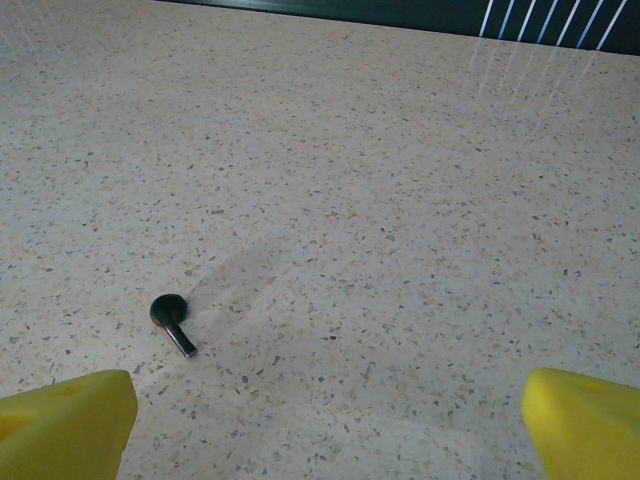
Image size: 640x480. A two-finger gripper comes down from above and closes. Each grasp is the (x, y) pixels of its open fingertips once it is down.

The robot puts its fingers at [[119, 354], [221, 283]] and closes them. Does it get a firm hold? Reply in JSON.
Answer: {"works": true}

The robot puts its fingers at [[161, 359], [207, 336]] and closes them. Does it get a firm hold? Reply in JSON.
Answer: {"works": true}

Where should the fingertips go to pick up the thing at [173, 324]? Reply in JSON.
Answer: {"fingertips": [[140, 349], [208, 291]]}

